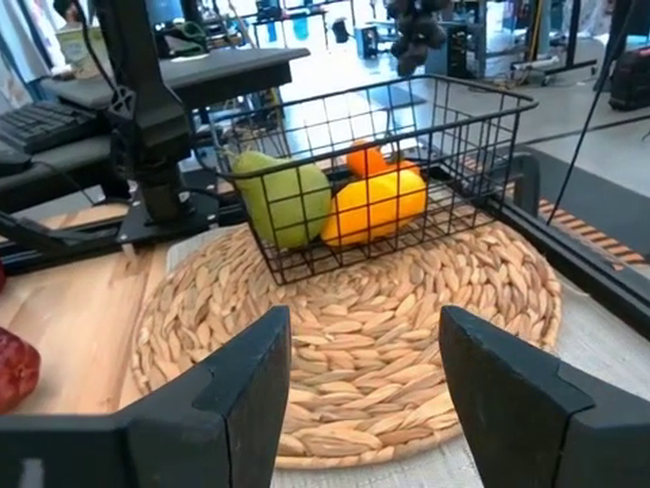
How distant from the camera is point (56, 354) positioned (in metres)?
0.397

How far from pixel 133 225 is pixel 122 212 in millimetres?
123

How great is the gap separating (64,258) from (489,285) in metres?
0.493

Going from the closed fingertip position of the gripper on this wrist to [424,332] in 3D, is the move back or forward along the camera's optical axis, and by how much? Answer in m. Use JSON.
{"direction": "forward", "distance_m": 0.225}

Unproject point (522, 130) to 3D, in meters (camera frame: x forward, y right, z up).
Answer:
(3.144, 1.423, 0.815)

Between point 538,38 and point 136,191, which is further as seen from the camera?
point 538,38

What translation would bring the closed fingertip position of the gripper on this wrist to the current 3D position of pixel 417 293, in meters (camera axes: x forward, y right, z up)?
(0.271, 0.069, -0.024)

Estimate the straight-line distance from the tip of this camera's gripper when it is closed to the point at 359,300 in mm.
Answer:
274

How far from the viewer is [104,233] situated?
1.799 ft

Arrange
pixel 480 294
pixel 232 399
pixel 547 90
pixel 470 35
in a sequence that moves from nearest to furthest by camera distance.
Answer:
pixel 232 399
pixel 480 294
pixel 547 90
pixel 470 35

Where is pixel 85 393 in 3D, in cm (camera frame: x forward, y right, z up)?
(34.9, -19.0, -11.9)

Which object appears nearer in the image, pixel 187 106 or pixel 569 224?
pixel 187 106

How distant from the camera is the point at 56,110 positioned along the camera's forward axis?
92.0cm

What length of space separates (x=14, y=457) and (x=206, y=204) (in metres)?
0.564

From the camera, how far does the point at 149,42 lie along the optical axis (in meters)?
0.445

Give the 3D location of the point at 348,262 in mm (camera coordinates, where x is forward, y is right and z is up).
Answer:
(435, 24, -18)

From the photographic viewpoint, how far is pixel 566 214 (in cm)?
206.6

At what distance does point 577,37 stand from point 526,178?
4.877 m

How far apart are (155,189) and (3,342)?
250 millimetres

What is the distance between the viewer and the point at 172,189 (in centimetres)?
54.2

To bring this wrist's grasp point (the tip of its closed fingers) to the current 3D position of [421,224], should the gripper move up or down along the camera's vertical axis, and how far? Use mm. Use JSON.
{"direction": "up", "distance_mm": 40}

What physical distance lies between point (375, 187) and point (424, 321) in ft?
0.444

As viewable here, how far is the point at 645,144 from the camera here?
2.625 metres

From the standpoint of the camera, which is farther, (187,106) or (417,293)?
(187,106)

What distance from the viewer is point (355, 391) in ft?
0.975

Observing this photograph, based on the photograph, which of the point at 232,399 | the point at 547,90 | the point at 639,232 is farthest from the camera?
the point at 547,90

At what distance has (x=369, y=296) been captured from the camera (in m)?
0.383
